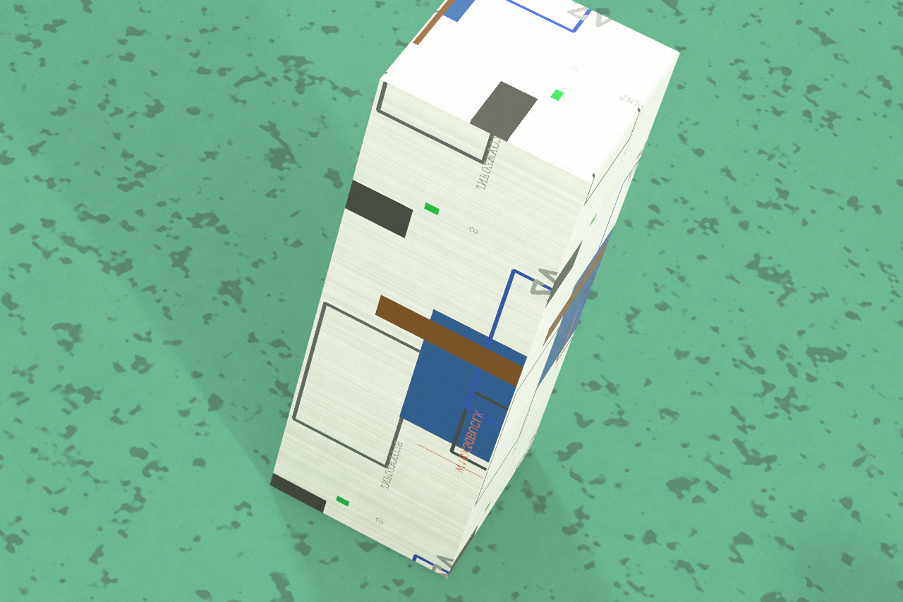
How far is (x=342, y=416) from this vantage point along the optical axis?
84.7 cm

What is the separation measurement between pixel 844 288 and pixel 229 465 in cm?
26.7

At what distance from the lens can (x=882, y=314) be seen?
1010 millimetres

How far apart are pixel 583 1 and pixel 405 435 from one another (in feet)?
1.045

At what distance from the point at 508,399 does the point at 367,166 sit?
0.291ft

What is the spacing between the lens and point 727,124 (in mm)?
1067

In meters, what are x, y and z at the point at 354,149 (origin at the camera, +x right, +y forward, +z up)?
(-0.037, 1.007, 0.058)

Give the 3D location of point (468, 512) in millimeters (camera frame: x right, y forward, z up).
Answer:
(5, 849, -69)

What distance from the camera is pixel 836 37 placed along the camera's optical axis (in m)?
1.122

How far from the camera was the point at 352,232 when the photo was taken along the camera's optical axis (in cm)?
79.5

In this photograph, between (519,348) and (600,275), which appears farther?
(600,275)

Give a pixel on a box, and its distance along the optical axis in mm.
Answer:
(465, 264), 782 mm

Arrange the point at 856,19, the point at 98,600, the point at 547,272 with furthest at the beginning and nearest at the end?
the point at 856,19 > the point at 98,600 > the point at 547,272

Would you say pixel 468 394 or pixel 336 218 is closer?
pixel 468 394

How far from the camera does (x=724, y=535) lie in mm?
915

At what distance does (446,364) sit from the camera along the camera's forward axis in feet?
2.664

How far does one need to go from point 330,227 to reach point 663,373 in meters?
0.135

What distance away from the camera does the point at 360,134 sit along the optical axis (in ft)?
3.328
